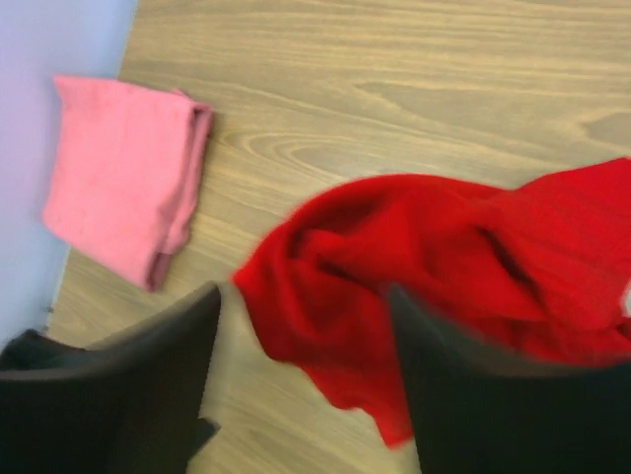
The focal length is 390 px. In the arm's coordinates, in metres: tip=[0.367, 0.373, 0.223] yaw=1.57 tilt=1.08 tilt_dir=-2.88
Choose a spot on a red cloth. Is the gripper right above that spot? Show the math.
Red cloth: at (526, 264)
Where the gripper would land: (416, 291)
Offset right in the image ≈ 0.083 m
Offset up in the image ≈ 0.016 m
Image right, in the arm's axes = (cos(yaw), sin(yaw)) = (cos(1.57), sin(1.57)) = (0.001, 1.000)
Image up, in the arm's axes = (-sin(yaw), cos(yaw)) = (-1.000, 0.001)
Move = offset right · image right + offset up · image up = 0.083 · (0.001, 1.000) + 0.016 · (-1.000, 0.001) = (-0.016, 0.083) m
Target = tip + move = (0.367, 0.373) + (-0.016, 0.083) = (0.351, 0.456) m
Distance to move = √((-0.016)² + 0.083²) = 0.085 m
Lined up (within 0.02 m)? 0.085 ≥ 0.02, so no
